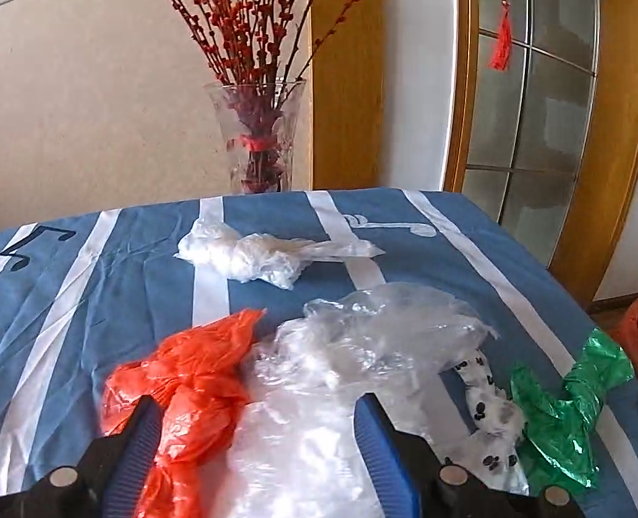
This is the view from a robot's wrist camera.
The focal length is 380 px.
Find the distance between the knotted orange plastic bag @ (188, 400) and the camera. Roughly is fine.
165 mm.
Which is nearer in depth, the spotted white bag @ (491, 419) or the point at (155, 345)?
The spotted white bag @ (491, 419).
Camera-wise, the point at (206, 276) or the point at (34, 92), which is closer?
The point at (206, 276).
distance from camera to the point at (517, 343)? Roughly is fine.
265 mm.
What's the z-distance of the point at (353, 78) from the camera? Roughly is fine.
772 mm.
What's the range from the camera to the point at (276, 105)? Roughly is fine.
477 mm.
